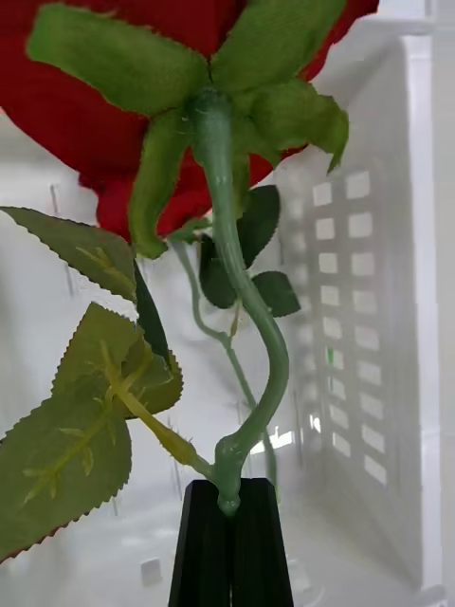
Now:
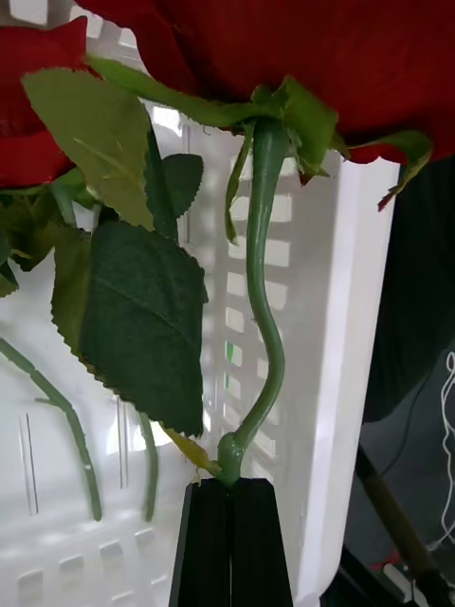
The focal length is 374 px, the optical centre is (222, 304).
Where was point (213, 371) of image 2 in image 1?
[317, 376]
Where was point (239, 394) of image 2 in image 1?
[344, 395]
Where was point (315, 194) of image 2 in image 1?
[390, 209]
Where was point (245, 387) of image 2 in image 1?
[347, 388]
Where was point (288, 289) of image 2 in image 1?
[376, 295]
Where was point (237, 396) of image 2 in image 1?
[343, 398]
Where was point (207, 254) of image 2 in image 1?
[300, 272]
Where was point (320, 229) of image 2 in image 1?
[399, 238]
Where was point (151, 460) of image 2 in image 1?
[270, 459]
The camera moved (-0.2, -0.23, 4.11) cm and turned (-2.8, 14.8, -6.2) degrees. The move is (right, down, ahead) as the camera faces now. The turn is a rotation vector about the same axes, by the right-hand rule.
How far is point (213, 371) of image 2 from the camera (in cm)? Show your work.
Match in image 1: (317, 376)
Lens distortion: small
Corrected for the turn = (317, 376) rotated by (2.8, -14.8, 6.2) degrees = (211, 360)
Shift in y = 360 − 371 = -11 px
Pixels from centre = 360 − 304 = 56 px
Depth = (focal length × move down − pixels from centre × move ahead) / shift = (374 × (-0.23) − 56 × 4.11) / (-11) = (-86.02 − 230.16) / (-11) = -316.18 / (-11) = 28.7 cm
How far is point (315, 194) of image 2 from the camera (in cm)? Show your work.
Match in image 1: (390, 209)
Lens distortion: small
Corrected for the turn = (390, 209) rotated by (2.8, -14.8, 6.2) degrees = (295, 210)
Shift in x = 295 − 315 = -20 px
Pixels from centre = 295 − 222 = 73 px
Depth = (focal length × move right − pixels from centre × move ahead) / shift = (374 × (-0.2) − 73 × 4.11) / (-20) = (-74.8 − 300.03) / (-20) = -374.83 / (-20) = 18.7 cm
